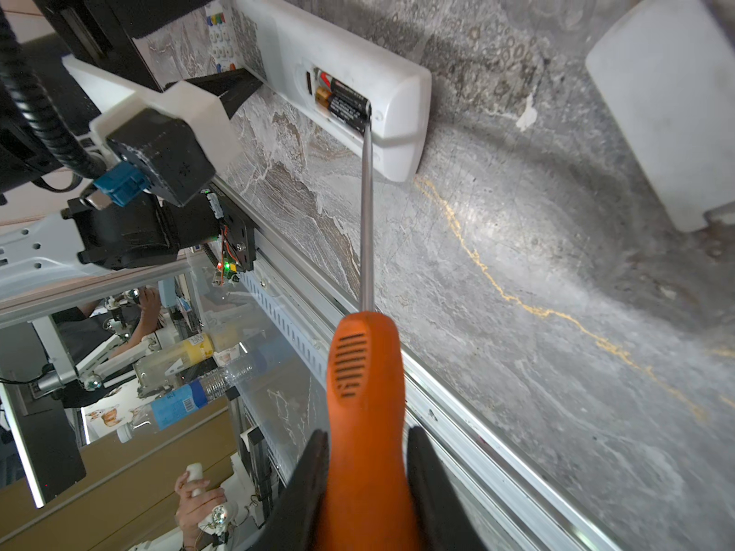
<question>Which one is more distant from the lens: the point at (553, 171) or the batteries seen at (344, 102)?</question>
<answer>batteries seen at (344, 102)</answer>
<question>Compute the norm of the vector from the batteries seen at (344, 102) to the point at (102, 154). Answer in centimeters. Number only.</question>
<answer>12</answer>
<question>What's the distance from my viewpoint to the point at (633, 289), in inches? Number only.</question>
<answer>4</answer>
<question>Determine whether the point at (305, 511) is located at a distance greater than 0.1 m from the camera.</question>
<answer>No.</answer>
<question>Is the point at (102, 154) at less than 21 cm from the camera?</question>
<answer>Yes.</answer>
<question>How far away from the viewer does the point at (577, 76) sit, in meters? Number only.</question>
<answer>0.10</answer>
